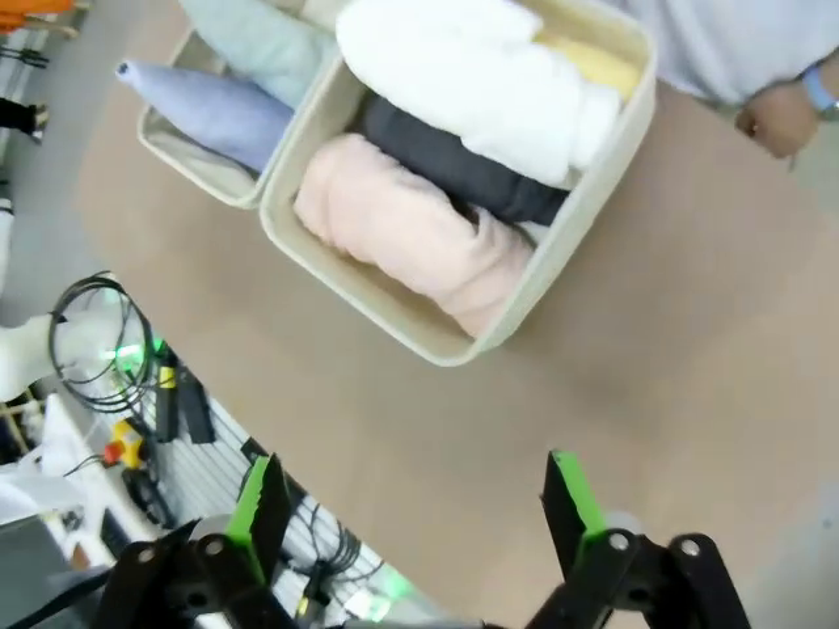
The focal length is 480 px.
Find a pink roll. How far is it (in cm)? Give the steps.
Pixel: (362, 203)
Opposite edges: (384, 270), (437, 187)
Apparent span = sqrt((437 - 384)^2 + (270 - 187)^2) = 98 px
True span ≈ 8.3 cm
Depth = focal length * true span / apparent span = 480 * 8.3 / 98 = 40.7 cm
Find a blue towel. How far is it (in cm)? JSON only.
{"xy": [223, 112], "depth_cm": 41.7}
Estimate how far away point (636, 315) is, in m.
0.399
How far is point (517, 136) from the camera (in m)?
0.286
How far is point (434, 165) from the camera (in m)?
0.379
